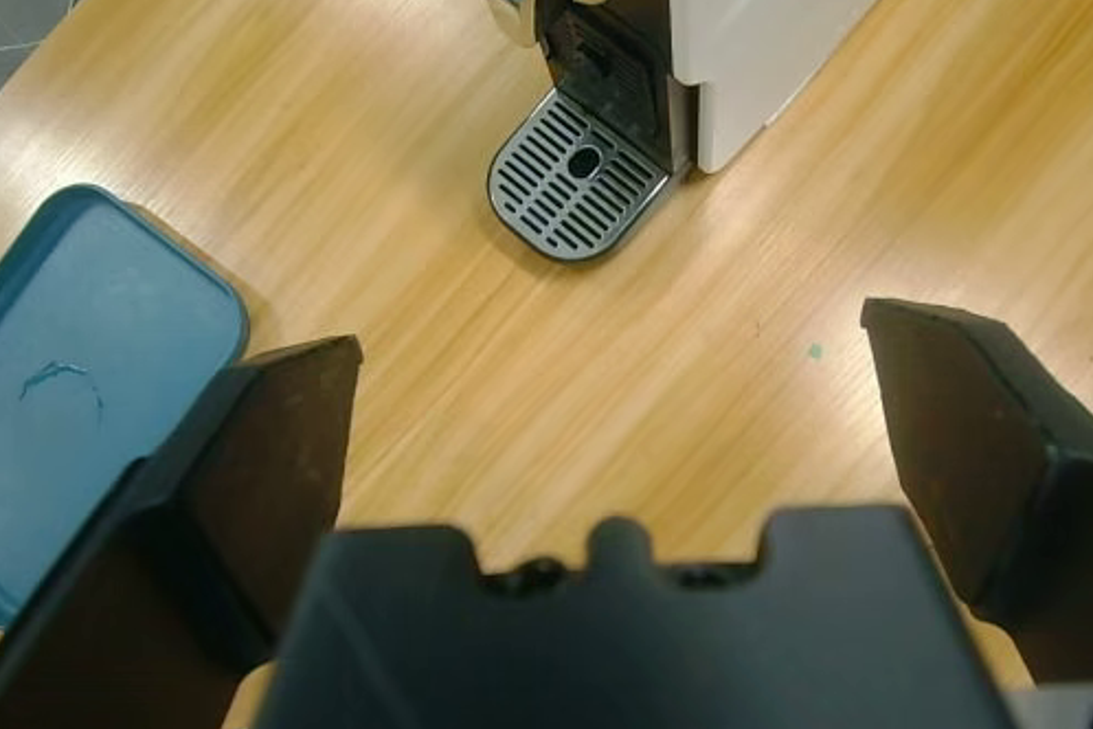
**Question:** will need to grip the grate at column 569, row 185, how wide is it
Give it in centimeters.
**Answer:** It measures about 8.4 cm.

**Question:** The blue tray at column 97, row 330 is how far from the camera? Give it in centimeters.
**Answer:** The blue tray at column 97, row 330 sits about 39.2 cm away.

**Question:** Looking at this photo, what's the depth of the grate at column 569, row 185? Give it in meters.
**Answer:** Looks like 0.348 m.

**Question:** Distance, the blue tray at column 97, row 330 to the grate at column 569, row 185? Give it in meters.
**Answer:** 0.301 m or so.

